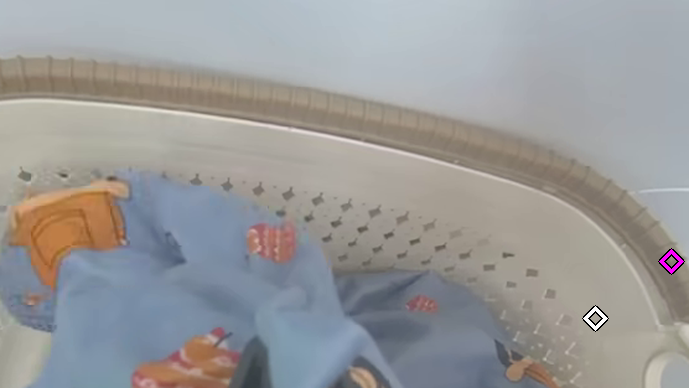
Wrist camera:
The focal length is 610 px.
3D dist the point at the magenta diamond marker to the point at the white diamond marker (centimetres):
3.9
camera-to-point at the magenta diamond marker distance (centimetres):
20.0
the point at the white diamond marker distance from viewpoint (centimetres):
22.8
